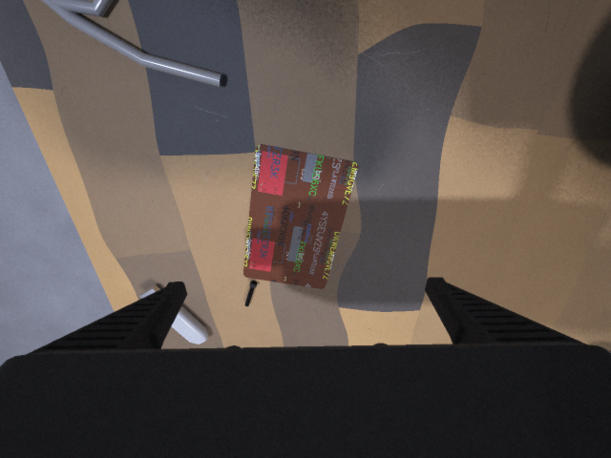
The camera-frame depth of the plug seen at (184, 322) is 197 millimetres.
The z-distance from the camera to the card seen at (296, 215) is 166 millimetres.
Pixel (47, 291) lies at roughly 199 millimetres from the camera.
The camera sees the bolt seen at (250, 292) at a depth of 190 millimetres.
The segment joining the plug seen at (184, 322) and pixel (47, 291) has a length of 97 millimetres.
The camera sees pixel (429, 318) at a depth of 203 millimetres.
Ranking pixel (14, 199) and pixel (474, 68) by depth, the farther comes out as pixel (14, 199).
